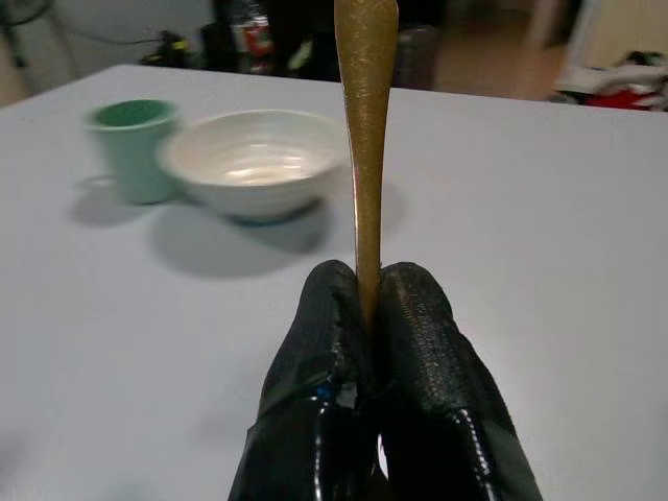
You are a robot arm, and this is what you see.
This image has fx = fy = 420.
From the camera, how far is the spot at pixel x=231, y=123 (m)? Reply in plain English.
From the viewpoint of this photo, the spot at pixel x=231, y=123 is 0.397 m away.
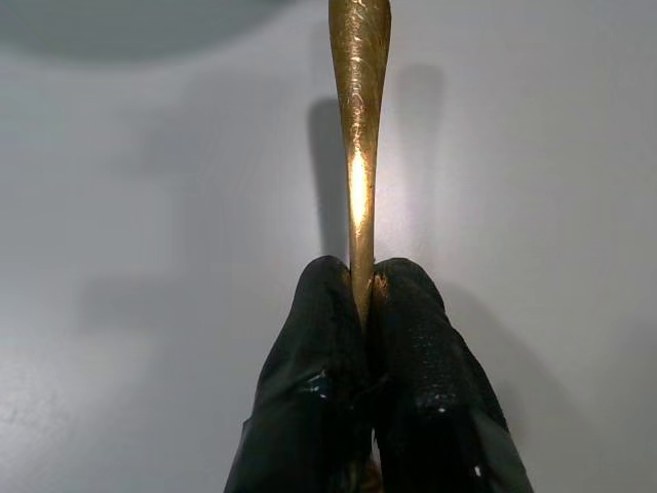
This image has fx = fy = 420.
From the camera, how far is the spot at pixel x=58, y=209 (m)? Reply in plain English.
From the viewpoint of this photo, the spot at pixel x=58, y=209 is 0.128 m away.
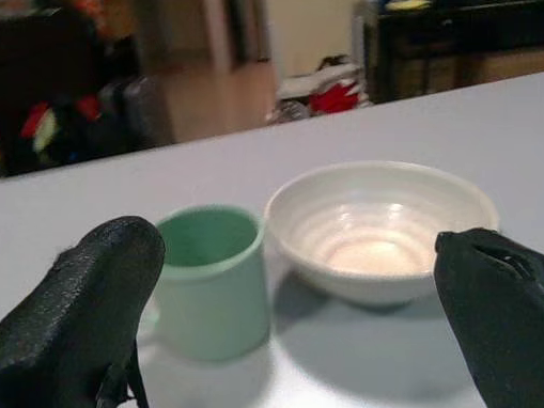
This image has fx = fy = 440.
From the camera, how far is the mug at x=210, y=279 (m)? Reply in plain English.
From the viewpoint of this photo, the mug at x=210, y=279 is 0.256 m away.
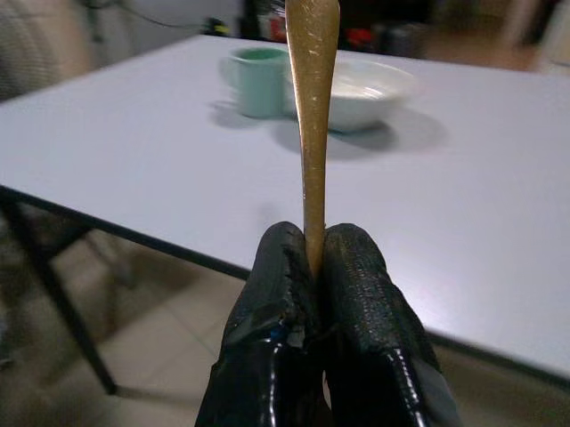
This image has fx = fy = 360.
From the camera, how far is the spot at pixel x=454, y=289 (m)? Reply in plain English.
From the viewpoint of this photo, the spot at pixel x=454, y=289 is 0.243 m away.
